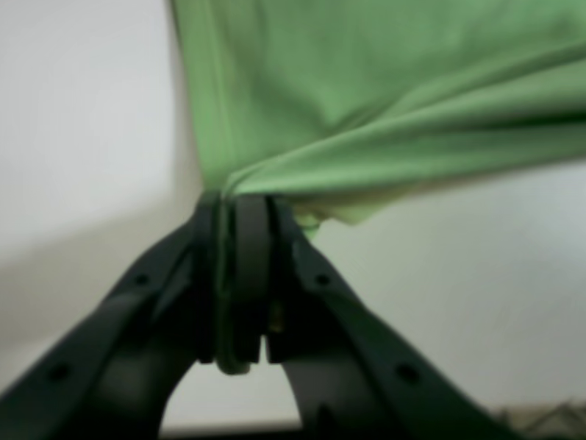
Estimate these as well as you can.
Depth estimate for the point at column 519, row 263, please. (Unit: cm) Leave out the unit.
20.8
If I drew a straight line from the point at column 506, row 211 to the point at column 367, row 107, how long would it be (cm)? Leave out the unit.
9.1
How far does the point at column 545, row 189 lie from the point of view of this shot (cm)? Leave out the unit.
21.1
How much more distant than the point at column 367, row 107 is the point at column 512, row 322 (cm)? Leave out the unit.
2.7
